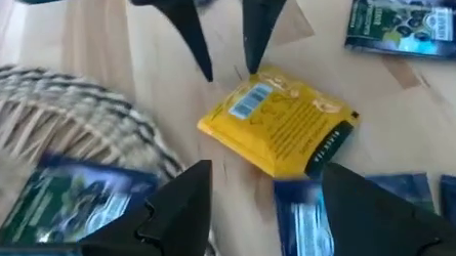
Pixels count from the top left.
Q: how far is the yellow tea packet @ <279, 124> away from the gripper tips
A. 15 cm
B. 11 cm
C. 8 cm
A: C.
